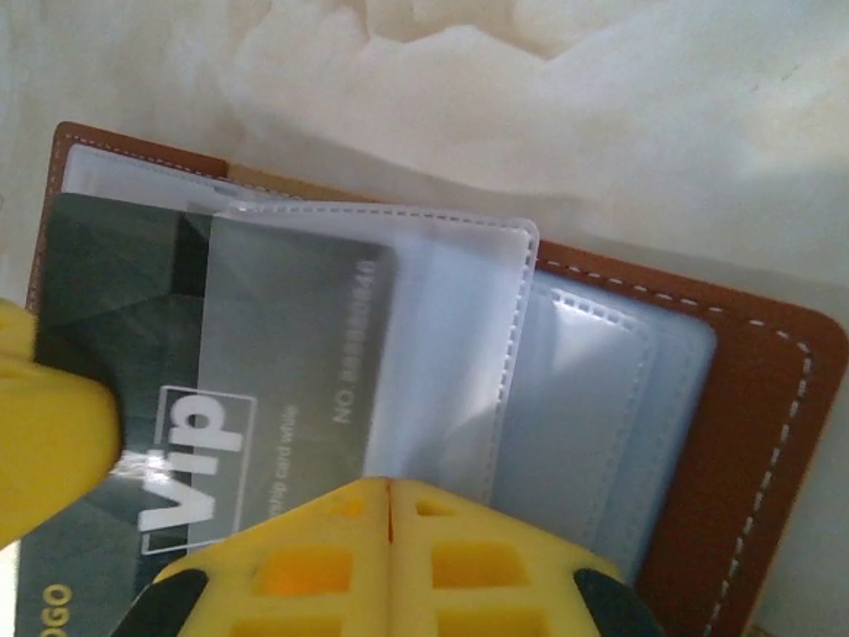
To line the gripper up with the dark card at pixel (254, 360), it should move 2.1 cm left and 2.3 cm up.
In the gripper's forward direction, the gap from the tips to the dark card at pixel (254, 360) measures 0.8 cm.
